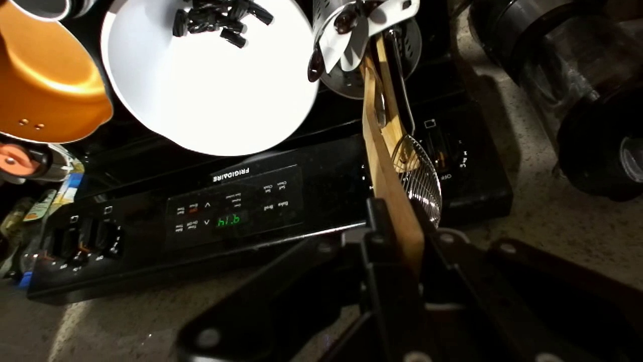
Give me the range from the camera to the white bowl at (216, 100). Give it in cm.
61.6 cm
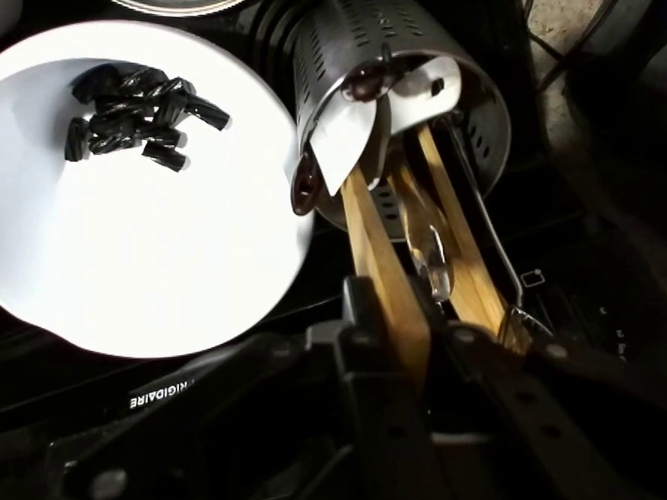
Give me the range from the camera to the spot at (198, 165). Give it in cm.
50.9 cm
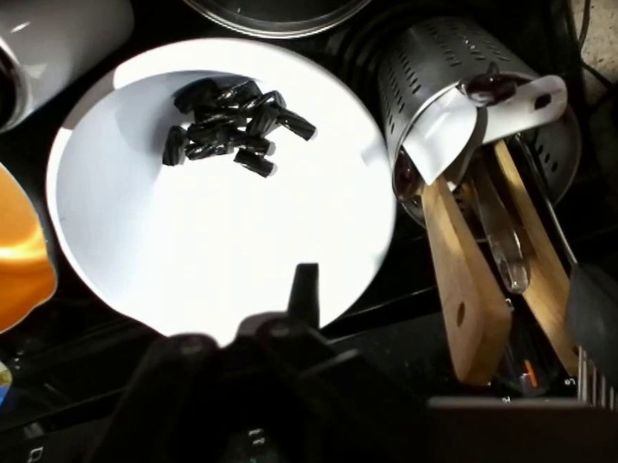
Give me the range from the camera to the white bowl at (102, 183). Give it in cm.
47.1 cm
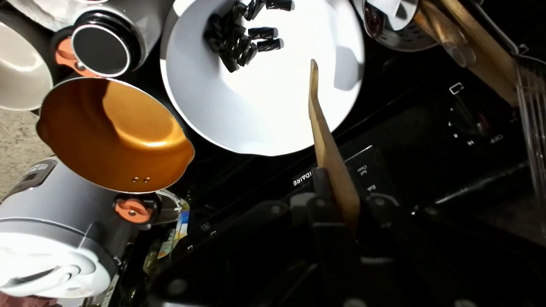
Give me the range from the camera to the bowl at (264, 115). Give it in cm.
56.2 cm
